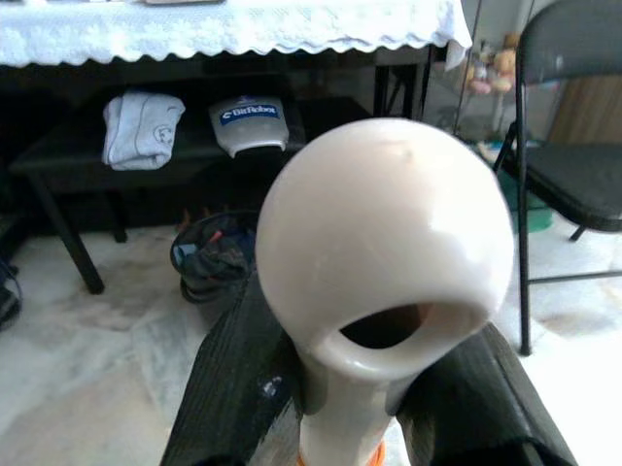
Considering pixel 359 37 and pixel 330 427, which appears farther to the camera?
pixel 359 37

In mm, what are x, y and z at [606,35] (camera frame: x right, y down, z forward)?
(656, -446, 886)

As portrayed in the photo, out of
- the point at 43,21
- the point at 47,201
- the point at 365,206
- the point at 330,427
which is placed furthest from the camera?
the point at 47,201

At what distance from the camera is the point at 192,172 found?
3.140ft

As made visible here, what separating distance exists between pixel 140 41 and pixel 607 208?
3.323 feet

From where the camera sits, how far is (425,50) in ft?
2.98

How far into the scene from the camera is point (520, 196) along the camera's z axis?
919mm

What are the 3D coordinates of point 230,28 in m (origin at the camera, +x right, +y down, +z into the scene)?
(-0.177, -0.439, 0.842)

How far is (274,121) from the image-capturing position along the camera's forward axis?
0.95 m

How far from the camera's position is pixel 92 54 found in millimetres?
841

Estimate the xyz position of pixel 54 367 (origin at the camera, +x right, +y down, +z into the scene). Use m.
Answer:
(-0.625, 0.322, 0.956)

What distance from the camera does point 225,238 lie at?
3.082ft

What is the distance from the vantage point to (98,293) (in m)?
1.17

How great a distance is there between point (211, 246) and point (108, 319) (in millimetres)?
410

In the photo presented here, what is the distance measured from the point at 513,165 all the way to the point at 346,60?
1.552ft

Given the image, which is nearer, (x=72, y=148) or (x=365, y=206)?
(x=365, y=206)

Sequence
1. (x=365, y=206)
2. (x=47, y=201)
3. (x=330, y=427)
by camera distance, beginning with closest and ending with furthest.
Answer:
(x=365, y=206) < (x=330, y=427) < (x=47, y=201)

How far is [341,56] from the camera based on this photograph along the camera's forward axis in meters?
0.90

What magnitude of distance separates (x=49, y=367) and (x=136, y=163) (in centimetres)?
54.3

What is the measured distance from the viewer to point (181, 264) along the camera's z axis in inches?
34.91

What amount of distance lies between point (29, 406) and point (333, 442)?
1072 mm

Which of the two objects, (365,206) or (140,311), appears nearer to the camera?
(365,206)

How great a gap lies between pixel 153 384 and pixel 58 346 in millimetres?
303
